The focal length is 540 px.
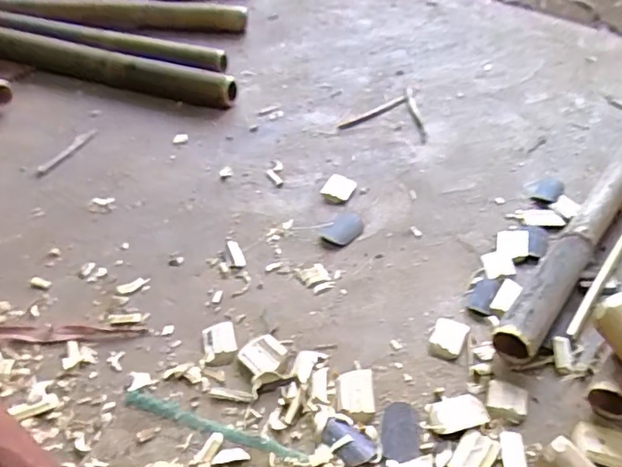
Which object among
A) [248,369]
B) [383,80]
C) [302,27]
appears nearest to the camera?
[248,369]

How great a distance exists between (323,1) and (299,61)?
0.318 metres

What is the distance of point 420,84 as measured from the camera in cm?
112.9

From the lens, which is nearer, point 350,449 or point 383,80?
point 350,449

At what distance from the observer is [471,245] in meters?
0.767

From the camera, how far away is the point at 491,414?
568 mm

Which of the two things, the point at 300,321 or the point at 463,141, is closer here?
the point at 300,321

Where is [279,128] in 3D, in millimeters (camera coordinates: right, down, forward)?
(-57, -194, 1020)

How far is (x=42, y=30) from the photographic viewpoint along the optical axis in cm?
118.2

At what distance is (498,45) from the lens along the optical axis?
1239mm

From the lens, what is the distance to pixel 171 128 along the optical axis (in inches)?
40.94

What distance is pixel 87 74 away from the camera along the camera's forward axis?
1.160 m

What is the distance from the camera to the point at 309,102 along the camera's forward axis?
107.0 cm

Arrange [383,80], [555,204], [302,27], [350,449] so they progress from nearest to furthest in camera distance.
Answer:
[350,449] < [555,204] < [383,80] < [302,27]

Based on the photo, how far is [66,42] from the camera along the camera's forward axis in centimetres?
115.8

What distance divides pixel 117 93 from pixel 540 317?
0.902 meters

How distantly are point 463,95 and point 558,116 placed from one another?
18.9cm

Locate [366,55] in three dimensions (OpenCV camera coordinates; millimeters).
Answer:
(127, -403, 1237)

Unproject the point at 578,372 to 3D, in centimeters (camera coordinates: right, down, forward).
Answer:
(30.8, 16.0, 60.0)

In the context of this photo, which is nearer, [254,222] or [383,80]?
[254,222]

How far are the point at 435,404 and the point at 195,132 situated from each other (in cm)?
68.4

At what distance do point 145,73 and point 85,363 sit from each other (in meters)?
0.631

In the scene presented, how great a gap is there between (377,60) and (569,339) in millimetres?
779
